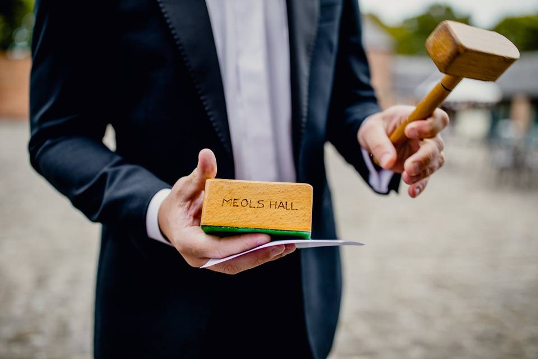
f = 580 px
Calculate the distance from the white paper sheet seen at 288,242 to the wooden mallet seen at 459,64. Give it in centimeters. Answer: 32.8 cm
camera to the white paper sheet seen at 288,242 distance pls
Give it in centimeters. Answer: 72.8 cm
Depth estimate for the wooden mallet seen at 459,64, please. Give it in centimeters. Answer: 77.0 cm
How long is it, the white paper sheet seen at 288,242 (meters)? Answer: 0.211 m
